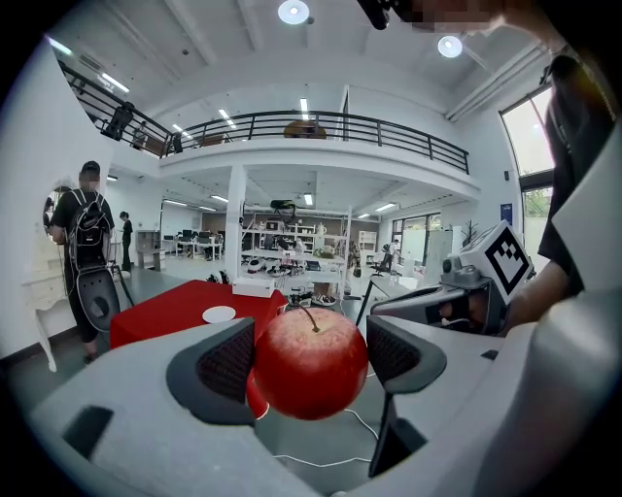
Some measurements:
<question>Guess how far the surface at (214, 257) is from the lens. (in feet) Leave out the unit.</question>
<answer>19.1</answer>
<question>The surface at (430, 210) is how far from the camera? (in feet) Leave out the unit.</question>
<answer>13.7</answer>
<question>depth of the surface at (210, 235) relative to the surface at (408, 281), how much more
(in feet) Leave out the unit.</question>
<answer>14.1</answer>
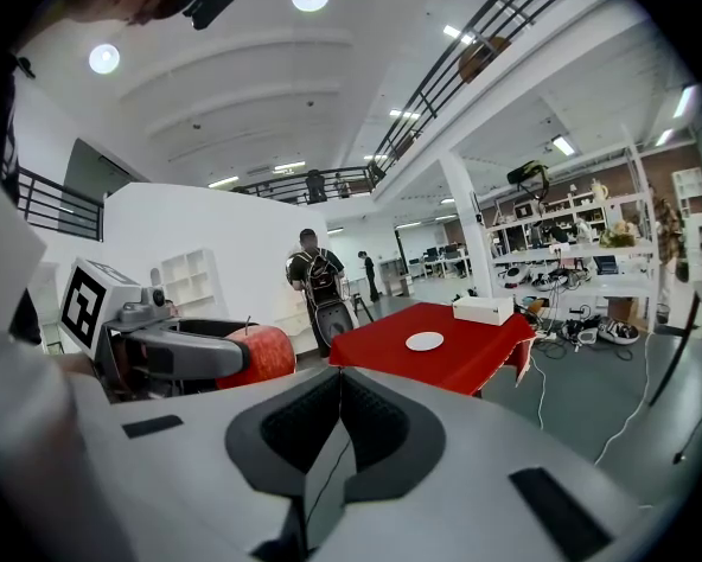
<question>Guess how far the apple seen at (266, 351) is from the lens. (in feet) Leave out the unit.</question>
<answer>0.5</answer>
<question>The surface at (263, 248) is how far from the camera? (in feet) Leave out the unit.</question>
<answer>7.7</answer>
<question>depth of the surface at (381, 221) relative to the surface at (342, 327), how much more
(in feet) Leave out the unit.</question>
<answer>13.2</answer>
